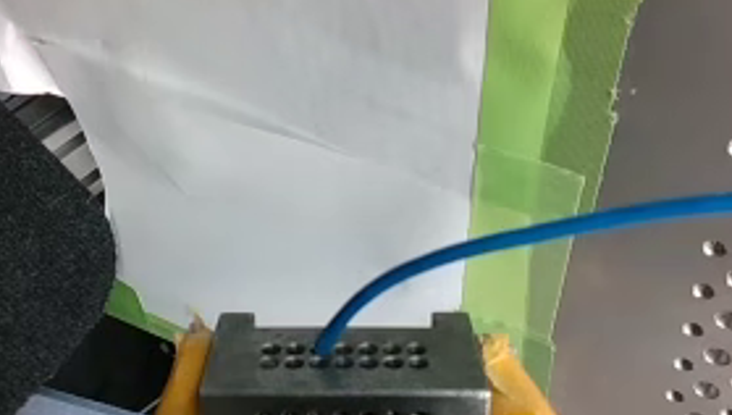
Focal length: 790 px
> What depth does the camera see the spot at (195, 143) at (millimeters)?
389 millimeters
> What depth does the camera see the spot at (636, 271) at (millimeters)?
283 millimeters
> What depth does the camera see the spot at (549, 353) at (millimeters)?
335 millimeters
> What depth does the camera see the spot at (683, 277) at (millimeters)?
275 millimeters
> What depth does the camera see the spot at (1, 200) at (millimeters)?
451 millimeters
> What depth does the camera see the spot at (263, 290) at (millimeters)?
428 millimeters
